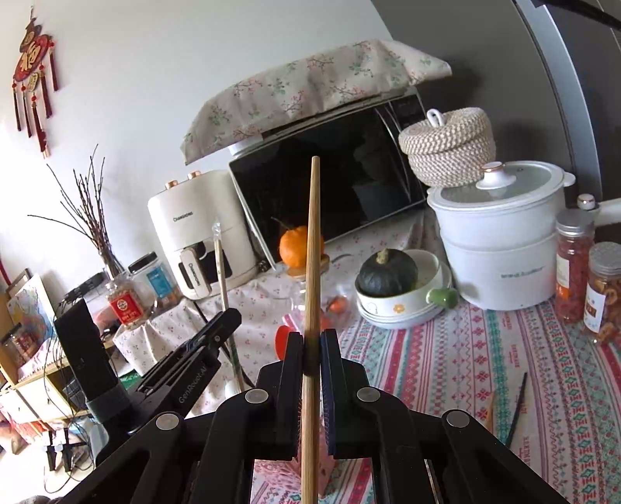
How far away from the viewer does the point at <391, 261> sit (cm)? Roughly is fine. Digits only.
45
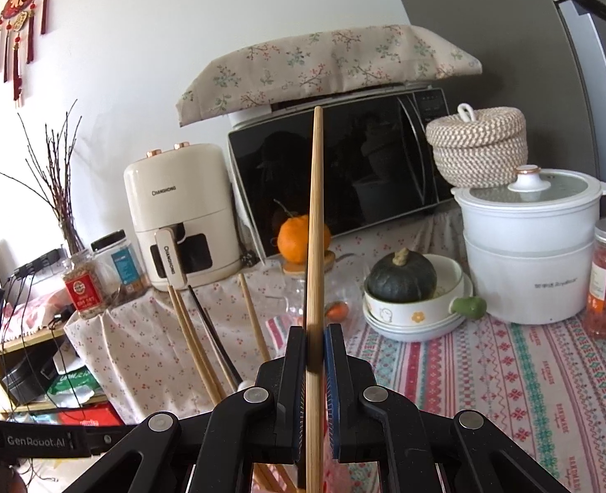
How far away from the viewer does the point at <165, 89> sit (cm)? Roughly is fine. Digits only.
76
